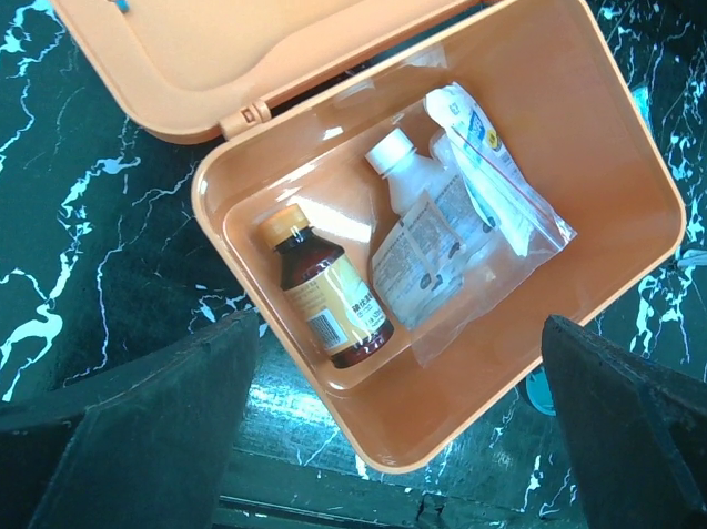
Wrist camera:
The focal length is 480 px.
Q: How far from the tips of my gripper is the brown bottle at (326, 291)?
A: About 0.131 meters straight-line.
